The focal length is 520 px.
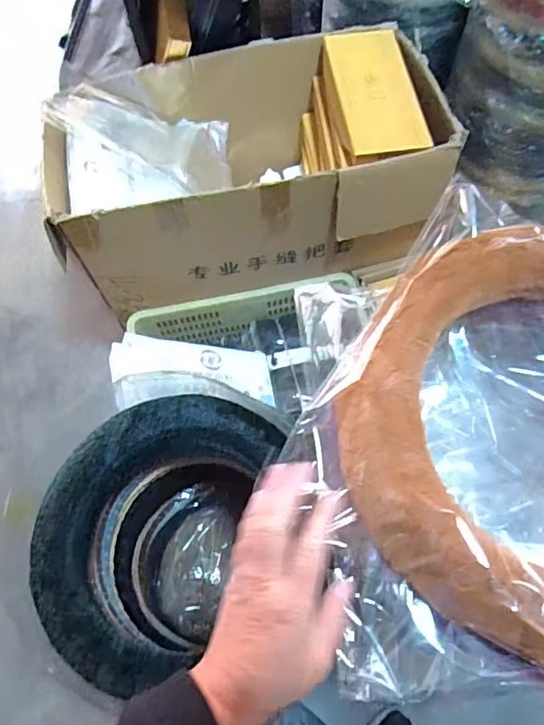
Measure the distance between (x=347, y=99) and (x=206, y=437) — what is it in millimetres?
670

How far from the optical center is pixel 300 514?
351 mm

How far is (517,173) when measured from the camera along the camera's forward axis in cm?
113.0

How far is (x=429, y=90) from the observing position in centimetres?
98.1

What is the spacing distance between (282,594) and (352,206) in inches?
31.17

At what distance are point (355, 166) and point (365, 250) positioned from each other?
9.64 inches

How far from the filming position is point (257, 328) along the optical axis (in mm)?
1233

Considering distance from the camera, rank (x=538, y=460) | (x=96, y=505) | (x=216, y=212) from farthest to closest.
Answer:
(x=216, y=212) → (x=96, y=505) → (x=538, y=460)

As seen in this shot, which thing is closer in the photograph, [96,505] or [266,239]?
[96,505]

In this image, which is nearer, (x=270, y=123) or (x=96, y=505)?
(x=96, y=505)

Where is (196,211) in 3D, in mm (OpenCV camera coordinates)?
(-133, -269, 927)

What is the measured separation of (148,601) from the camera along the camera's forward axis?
3.333ft

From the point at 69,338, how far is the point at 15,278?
0.27 metres

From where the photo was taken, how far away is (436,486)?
1.260ft

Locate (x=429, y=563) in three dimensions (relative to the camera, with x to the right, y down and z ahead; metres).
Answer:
(0.111, 0.142, 0.369)

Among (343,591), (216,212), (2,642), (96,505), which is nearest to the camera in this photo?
(343,591)

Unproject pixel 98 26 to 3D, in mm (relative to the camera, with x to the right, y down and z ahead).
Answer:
(-422, -817, 1270)

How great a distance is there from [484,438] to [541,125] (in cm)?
73.1

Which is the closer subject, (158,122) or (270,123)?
(158,122)

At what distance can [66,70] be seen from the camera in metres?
1.19

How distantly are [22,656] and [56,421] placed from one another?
553 millimetres

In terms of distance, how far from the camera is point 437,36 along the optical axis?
1105 mm

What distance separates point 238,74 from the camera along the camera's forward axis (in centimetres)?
115.2
